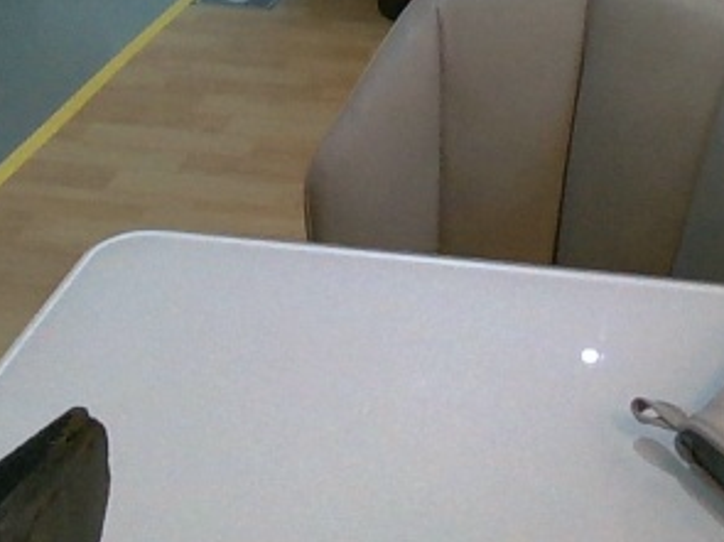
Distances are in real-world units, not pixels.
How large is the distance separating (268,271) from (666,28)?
0.399 meters

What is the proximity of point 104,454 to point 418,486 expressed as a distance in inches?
19.39

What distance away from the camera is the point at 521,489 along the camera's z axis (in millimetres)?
575

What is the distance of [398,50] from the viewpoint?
878 millimetres

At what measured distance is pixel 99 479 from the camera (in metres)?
0.100

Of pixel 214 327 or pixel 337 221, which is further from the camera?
pixel 337 221

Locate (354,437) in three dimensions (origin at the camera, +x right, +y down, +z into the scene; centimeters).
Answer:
(-0.4, 10.4, 61.8)

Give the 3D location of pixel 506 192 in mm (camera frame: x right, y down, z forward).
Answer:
(137, -74, 915)

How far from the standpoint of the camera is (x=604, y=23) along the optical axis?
2.775 ft

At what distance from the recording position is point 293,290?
2.512 feet

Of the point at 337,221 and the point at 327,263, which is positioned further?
the point at 337,221

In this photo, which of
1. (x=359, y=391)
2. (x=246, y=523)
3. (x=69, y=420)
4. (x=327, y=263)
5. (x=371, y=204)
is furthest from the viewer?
(x=371, y=204)

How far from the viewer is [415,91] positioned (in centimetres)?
88.0

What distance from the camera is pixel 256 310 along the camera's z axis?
2.430 ft

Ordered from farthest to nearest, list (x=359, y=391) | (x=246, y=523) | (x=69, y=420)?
(x=359, y=391) > (x=246, y=523) > (x=69, y=420)

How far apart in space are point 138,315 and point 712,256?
505 mm

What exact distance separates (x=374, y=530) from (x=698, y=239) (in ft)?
1.578

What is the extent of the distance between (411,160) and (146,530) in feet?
1.498

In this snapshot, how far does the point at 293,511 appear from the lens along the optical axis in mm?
567

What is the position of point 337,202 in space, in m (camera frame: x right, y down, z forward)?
(-0.022, -0.064, 0.906)

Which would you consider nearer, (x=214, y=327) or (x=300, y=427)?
(x=300, y=427)

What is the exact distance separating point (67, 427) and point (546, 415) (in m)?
0.559

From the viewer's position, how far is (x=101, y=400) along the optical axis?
0.653m
